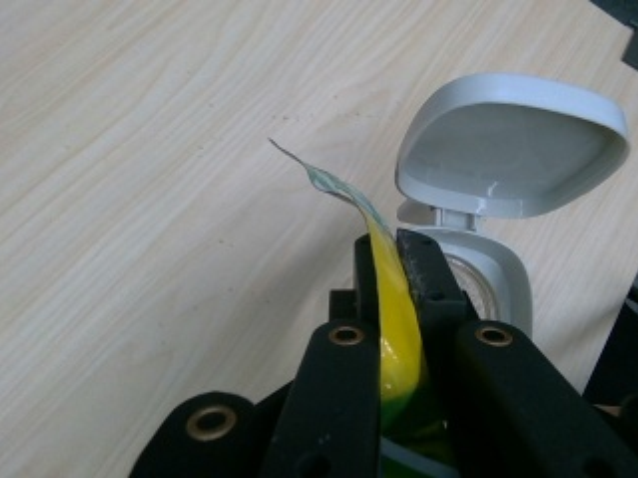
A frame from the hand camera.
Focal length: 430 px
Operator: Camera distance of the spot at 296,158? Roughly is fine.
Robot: 30 cm
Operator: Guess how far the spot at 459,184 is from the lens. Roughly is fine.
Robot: 18 cm
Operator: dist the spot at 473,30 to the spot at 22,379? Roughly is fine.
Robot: 40 cm
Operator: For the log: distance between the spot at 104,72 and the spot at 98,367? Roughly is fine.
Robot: 20 cm
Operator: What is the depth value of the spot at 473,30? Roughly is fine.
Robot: 35 cm
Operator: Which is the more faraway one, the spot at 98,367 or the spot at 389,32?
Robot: The spot at 389,32
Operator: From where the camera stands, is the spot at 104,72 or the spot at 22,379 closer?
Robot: The spot at 22,379
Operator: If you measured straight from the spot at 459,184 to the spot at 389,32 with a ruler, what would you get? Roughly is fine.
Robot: 22 cm
